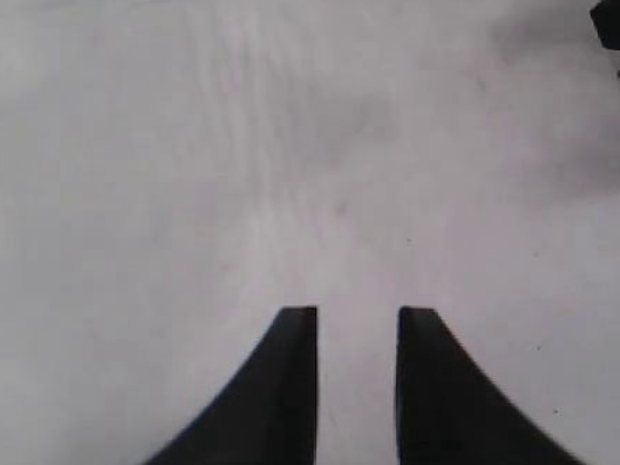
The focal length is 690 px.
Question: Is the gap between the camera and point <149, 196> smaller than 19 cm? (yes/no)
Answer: No

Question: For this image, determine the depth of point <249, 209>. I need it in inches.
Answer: 13.5

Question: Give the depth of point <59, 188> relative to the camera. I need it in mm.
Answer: 318

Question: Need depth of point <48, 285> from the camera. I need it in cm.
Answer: 30.8

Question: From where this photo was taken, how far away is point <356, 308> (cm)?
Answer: 34.7

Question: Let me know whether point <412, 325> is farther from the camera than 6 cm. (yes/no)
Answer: Yes

